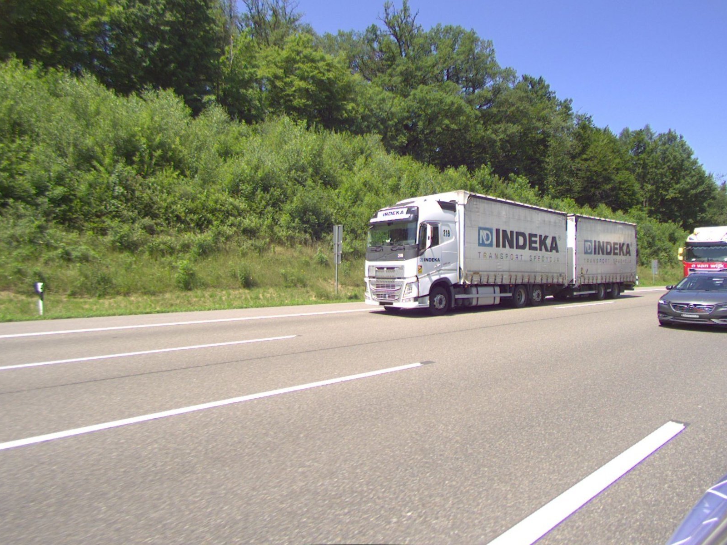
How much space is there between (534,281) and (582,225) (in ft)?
16.2

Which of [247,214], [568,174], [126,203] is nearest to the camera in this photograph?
[126,203]

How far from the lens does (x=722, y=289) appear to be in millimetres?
11956

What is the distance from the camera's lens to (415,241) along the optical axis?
1426cm

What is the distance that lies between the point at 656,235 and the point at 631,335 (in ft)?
211

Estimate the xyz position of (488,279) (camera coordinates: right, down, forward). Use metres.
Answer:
(4.45, 0.23, 16.14)

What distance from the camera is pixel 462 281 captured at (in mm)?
15326

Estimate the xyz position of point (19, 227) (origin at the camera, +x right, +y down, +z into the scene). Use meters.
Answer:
(-12.80, -1.60, 16.64)

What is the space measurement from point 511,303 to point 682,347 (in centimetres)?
924

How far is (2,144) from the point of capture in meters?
17.6

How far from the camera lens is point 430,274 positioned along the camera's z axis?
46.9 ft

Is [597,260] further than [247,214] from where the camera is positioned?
No

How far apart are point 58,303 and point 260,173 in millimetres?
13382

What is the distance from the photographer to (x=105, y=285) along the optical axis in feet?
54.1

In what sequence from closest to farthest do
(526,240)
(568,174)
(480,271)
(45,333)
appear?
(45,333), (480,271), (526,240), (568,174)

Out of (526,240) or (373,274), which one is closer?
(373,274)

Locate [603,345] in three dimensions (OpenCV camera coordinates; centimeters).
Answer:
(475, 139, 900)

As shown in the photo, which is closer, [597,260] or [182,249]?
[182,249]

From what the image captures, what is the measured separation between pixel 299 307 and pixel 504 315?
7247 mm

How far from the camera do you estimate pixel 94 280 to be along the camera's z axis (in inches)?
646

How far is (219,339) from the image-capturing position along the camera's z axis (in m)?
9.48

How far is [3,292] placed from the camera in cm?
1454

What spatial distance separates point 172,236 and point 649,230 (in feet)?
214
